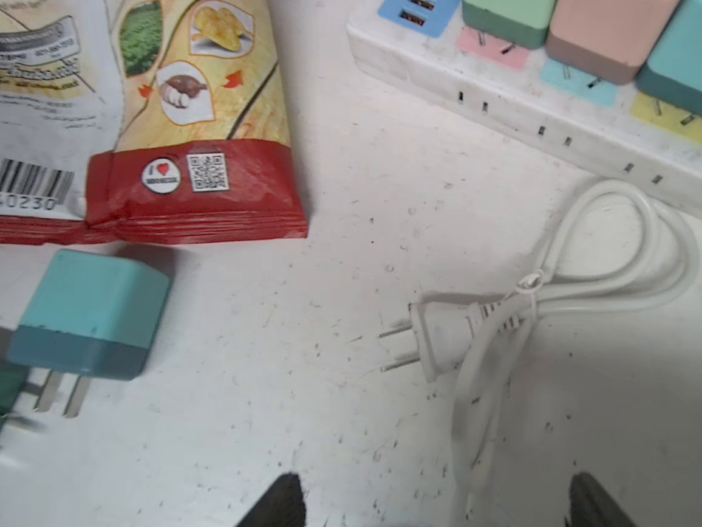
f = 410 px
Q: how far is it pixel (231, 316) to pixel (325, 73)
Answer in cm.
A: Best guess: 13.1 cm.
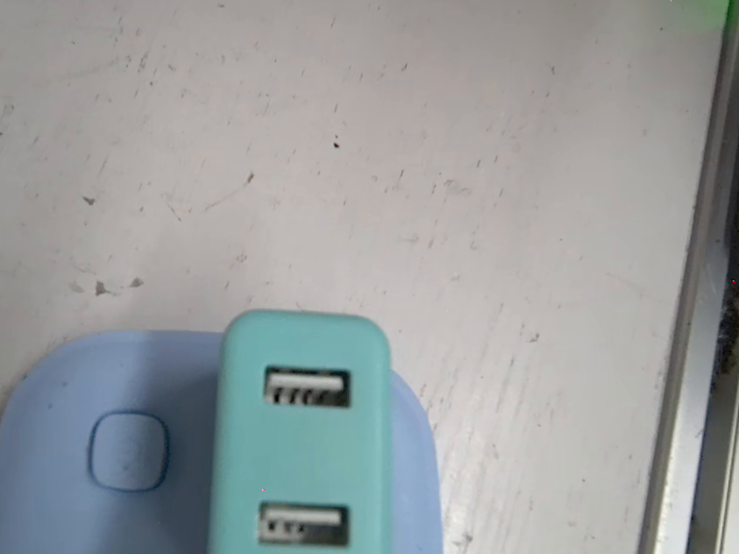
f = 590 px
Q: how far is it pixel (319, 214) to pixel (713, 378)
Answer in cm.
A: Best guess: 12.5 cm.
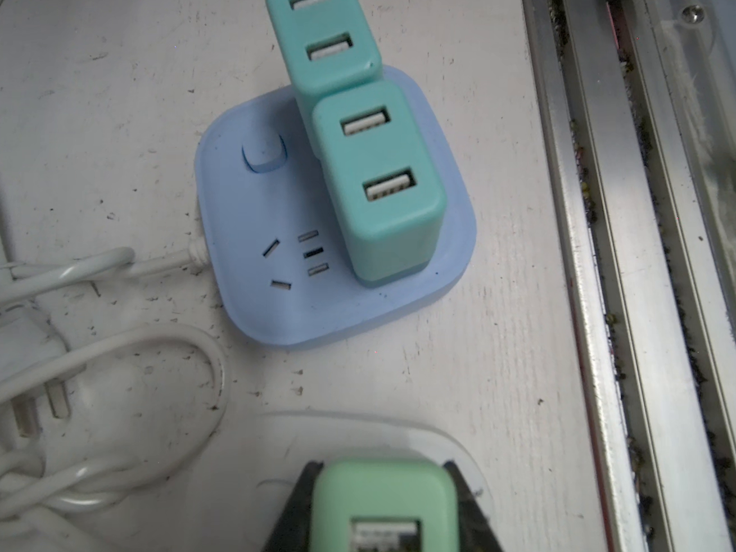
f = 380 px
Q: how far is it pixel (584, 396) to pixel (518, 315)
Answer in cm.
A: Best guess: 3.8 cm.
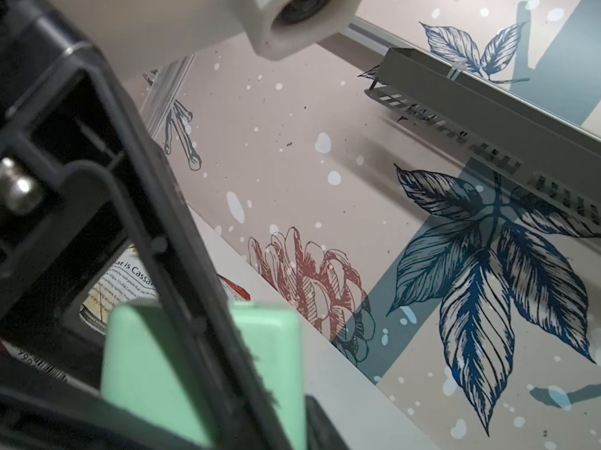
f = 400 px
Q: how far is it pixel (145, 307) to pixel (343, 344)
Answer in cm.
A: Best guess: 68.7 cm.
